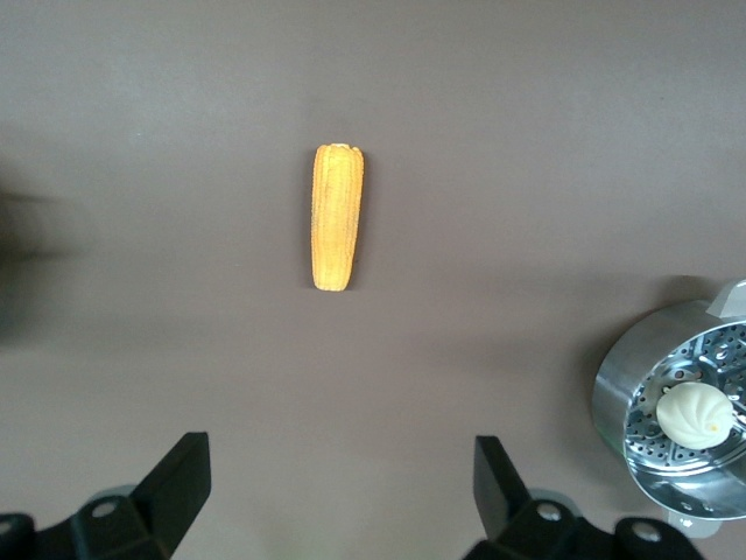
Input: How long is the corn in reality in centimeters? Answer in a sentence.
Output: It's 15.1 cm long.
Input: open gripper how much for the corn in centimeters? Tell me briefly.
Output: Just about 4.9 cm.
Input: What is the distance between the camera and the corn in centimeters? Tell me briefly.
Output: Depth: 45.6 cm.
